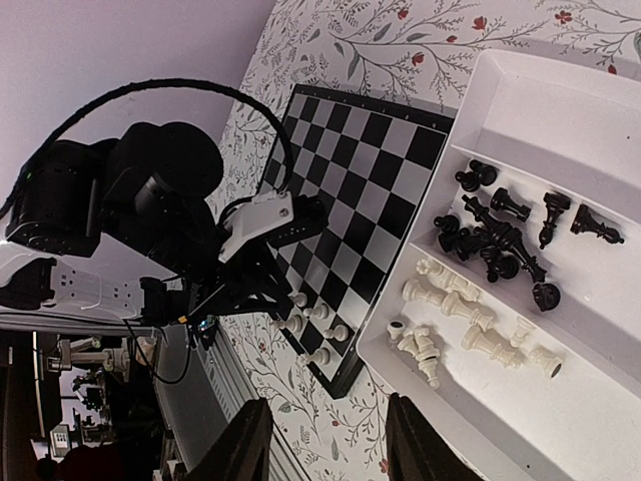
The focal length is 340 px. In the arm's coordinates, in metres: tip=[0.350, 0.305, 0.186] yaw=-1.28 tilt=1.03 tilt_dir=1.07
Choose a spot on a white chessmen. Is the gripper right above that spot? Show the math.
White chessmen: at (475, 340)
Spot straight below the gripper: (515, 346)
Error right in the picture ≈ -0.027 m
Error up in the picture ≈ 0.006 m
Picture right, in the arm's axes = (cos(yaw), sin(yaw)) = (cos(-1.28), sin(-1.28)) = (0.287, -0.958)
Picture up, in the arm's axes = (-sin(yaw), cos(yaw)) = (0.958, 0.287)
Move = error right × picture right + error up × picture up = -0.027 × (0.287, -0.958) + 0.006 × (0.958, 0.287) = (-0.002, 0.028) m
Target = tip + move = (0.350, 0.305) + (-0.002, 0.028) = (0.348, 0.333) m
Distance to move = √((-0.002)² + 0.028²) = 0.028 m
Lined up (within 0.02 m)? 0.028 ≥ 0.02, so no
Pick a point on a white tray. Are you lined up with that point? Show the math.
White tray: at (557, 124)
Spot straight below the gripper: (515, 346)
Error right in the picture ≈ 0.056 m
Error up in the picture ≈ 0.147 m
Picture right, in the arm's axes = (cos(yaw), sin(yaw)) = (cos(-1.28), sin(-1.28)) = (0.287, -0.958)
Picture up, in the arm's axes = (-sin(yaw), cos(yaw)) = (0.958, 0.287)
Move = error right × picture right + error up × picture up = 0.056 × (0.287, -0.958) + 0.147 × (0.958, 0.287) = (0.157, -0.011) m
Target = tip + move = (0.350, 0.305) + (0.157, -0.011) = (0.507, 0.294) m
Distance to move = √(0.157² + (-0.011)²) = 0.157 m
Lined up (within 0.02 m)? 0.157 ≥ 0.02, so no
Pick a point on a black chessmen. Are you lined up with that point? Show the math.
Black chessmen: at (557, 202)
Spot straight below the gripper: (515, 346)
Error right in the picture ≈ 0.043 m
Error up in the picture ≈ 0.088 m
Picture right, in the arm's axes = (cos(yaw), sin(yaw)) = (cos(-1.28), sin(-1.28)) = (0.287, -0.958)
Picture up, in the arm's axes = (-sin(yaw), cos(yaw)) = (0.958, 0.287)
Move = error right × picture right + error up × picture up = 0.043 × (0.287, -0.958) + 0.088 × (0.958, 0.287) = (0.097, -0.016) m
Target = tip + move = (0.350, 0.305) + (0.097, -0.016) = (0.447, 0.289) m
Distance to move = √(0.097² + (-0.016)²) = 0.098 m
Lined up (within 0.02 m)? 0.098 ≥ 0.02, so no
